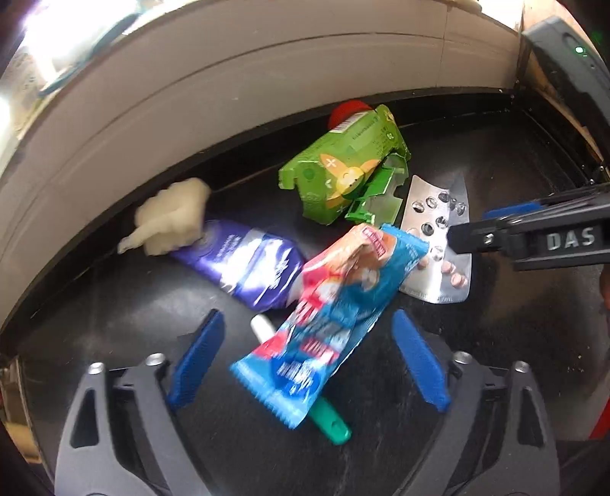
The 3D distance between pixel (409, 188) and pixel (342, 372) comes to 148 mm.
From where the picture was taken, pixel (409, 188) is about 177 mm away.
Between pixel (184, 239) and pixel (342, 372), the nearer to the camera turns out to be pixel (342, 372).
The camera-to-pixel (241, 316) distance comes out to 147 mm.
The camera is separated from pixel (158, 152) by 179 mm.
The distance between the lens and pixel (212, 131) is 190 mm.
